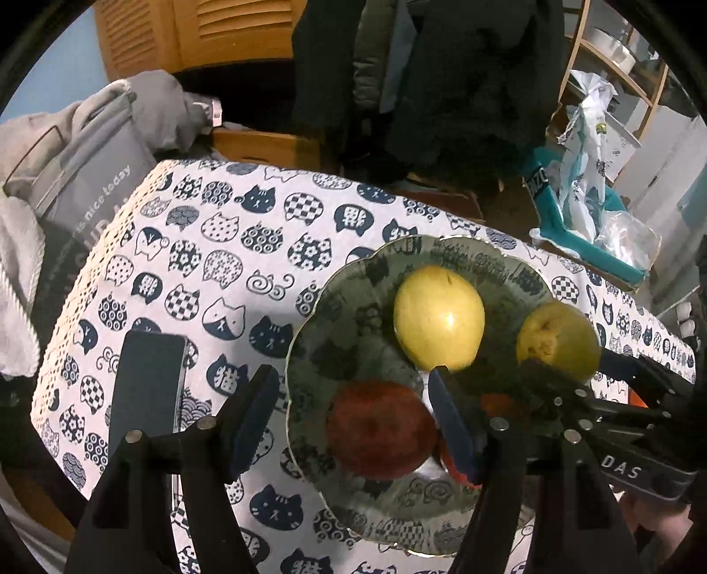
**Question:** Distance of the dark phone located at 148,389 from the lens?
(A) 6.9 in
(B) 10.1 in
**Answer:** (A) 6.9 in

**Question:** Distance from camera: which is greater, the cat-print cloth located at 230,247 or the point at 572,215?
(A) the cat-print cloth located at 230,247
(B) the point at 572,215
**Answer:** (B) the point at 572,215

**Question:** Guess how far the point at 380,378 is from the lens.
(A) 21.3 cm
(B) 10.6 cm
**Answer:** (A) 21.3 cm

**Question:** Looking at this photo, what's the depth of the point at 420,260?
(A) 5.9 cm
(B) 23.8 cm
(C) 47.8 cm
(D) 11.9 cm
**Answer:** (B) 23.8 cm

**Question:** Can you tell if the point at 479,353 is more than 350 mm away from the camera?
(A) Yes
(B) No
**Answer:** (B) No

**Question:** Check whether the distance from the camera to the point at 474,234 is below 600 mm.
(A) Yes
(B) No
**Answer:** (A) Yes

